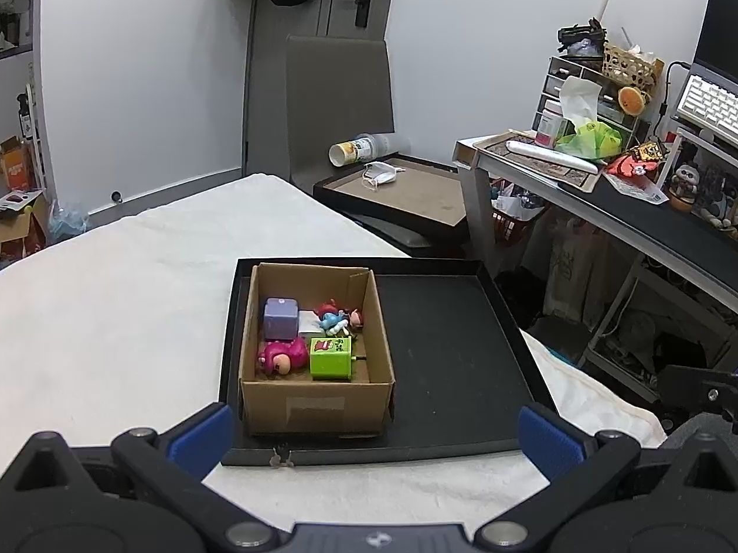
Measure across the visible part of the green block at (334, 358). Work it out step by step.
Physical size ≈ 5.4 cm
Endpoints: (309, 358), (354, 358)
Size in the image = 354 - 309 = 45 px
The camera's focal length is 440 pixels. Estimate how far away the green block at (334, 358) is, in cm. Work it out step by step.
Distance from the camera = focal length * physical size / size in the image = 440 * 5.4 / 45 = 52.8 cm
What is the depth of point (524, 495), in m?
0.451
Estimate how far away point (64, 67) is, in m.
1.115
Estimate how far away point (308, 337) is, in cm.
56.8
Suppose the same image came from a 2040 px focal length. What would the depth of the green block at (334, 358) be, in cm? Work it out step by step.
Distance from the camera = focal length * physical size / size in the image = 2040 * 5.4 / 45 = 244.8 cm
